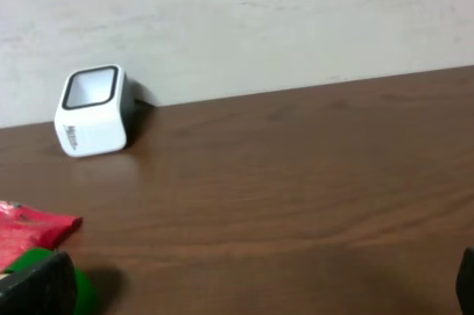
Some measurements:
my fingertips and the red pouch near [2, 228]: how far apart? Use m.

0.348 meters

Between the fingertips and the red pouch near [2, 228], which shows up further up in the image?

the red pouch near [2, 228]

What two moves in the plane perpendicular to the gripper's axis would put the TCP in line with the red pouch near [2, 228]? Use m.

left by 0.240 meters, down by 0.140 meters

